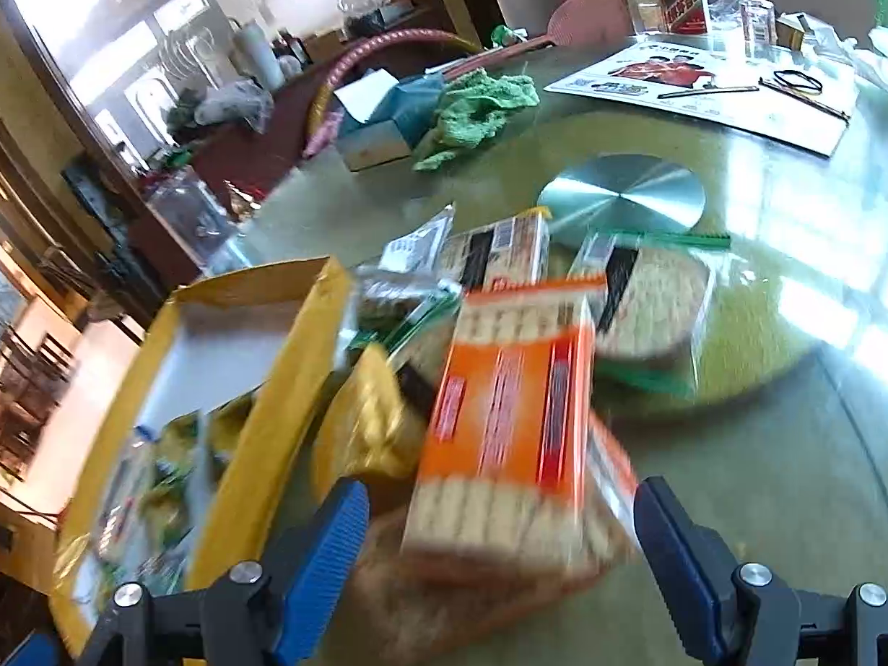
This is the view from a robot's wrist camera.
If an editor dragged the two together until they overlapped, respecting occlusion by depth, which of the packet at pixel column 509, row 251 or the orange cracker pack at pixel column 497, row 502 would get covered?
The packet.
If a depth cutoff kept only the closer of the packet at pixel column 509, row 251 and the orange cracker pack, would the packet at pixel column 509, row 251 be kept?
No.
Tearing strips off a print of this image starting at its top, which of the packet at pixel column 509, row 251 or the orange cracker pack is torn away first?
The packet.
